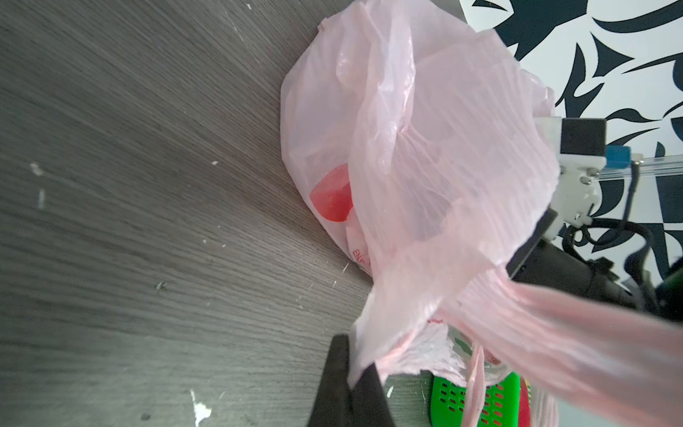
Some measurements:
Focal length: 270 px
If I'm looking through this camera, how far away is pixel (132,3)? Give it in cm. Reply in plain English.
13 centimetres or so.
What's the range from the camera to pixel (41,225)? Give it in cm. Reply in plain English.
Its depth is about 11 centimetres.
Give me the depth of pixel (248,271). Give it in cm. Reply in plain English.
Pixel (248,271) sits about 17 centimetres away.
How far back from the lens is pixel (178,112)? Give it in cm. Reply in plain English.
Its depth is about 14 centimetres.
